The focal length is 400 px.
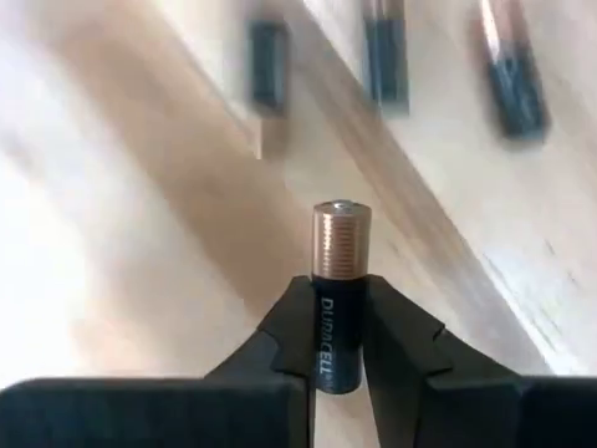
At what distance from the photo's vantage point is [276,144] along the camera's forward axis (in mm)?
161

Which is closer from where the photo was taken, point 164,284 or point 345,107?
point 345,107

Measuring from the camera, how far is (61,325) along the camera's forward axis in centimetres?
18.5

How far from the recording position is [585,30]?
5.69 inches

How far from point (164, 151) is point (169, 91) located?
2.4 centimetres

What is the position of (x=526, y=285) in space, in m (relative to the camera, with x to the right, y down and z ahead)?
(0.095, 0.026, 0.164)

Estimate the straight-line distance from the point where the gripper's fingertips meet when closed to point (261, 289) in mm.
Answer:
70

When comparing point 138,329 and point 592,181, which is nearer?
point 592,181

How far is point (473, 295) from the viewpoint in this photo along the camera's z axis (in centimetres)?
16.7

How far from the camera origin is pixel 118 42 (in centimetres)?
15.9

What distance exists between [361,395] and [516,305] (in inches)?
3.05

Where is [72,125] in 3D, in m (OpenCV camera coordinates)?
(-0.093, -0.041, 0.167)

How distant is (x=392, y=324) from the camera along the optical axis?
0.077 meters

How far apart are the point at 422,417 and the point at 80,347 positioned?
175 mm

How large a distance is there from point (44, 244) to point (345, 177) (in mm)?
134

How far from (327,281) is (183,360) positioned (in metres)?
0.118

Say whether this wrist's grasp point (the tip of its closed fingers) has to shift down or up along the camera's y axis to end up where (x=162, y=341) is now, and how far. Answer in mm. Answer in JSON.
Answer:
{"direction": "down", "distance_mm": 33}

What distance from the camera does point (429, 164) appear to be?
15.8 centimetres

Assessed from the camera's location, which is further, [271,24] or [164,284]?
[164,284]

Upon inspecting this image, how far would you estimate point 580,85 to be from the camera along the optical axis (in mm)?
148

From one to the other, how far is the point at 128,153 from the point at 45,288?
0.074 m

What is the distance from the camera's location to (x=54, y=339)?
186mm

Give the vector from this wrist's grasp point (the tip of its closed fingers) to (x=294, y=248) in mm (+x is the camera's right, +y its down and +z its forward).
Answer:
(-14, -10, 60)

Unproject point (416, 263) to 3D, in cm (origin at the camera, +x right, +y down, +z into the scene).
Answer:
(4.9, 1.6, 16.6)

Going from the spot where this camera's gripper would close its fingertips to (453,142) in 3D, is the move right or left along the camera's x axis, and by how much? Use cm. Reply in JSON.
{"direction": "right", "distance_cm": 4.8}
